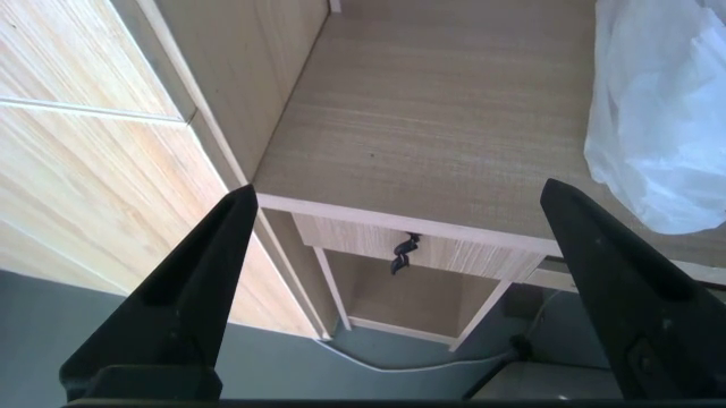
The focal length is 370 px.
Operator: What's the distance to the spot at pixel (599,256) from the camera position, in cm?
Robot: It's 9.8 cm away.
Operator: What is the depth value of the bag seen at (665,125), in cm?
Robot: That's 27.7 cm.
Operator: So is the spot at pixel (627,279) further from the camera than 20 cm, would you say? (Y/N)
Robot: N
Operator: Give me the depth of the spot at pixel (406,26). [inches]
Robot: It's 19.3 in away.
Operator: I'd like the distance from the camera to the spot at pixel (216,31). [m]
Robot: The spot at pixel (216,31) sits about 0.276 m away.
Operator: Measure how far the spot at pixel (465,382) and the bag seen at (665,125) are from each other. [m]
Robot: approx 0.790 m
